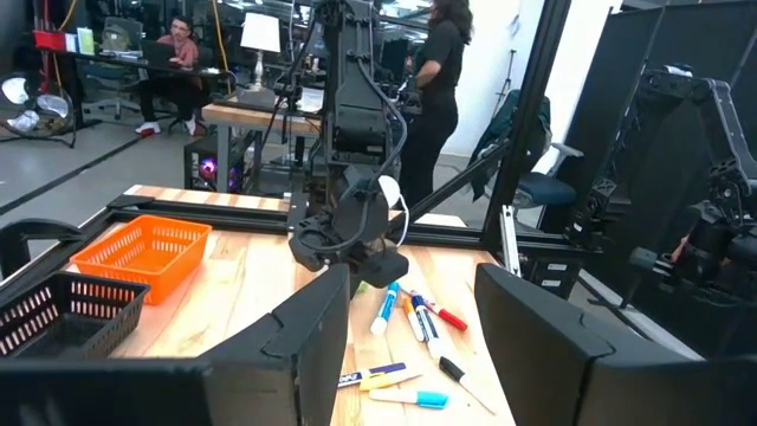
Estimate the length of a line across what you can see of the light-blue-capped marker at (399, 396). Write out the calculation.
Physical span ≈ 8.3 cm
Opposite edges: (369, 393), (445, 401)
Span in the image = √((445 − 369)² + (401 − 393)²) = 76 px
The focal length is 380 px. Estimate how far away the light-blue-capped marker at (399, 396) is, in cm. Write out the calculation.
Depth = focal length × physical span ÷ span in the image = 380 × 8.3 ÷ 76 = 41.5 cm
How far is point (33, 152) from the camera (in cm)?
320.5
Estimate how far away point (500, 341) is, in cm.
9.0
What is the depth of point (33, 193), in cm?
251.8
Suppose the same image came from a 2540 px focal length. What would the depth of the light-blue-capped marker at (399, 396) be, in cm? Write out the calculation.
Depth = focal length × physical span ÷ span in the image = 2540 × 8.3 ÷ 76 = 277.4 cm
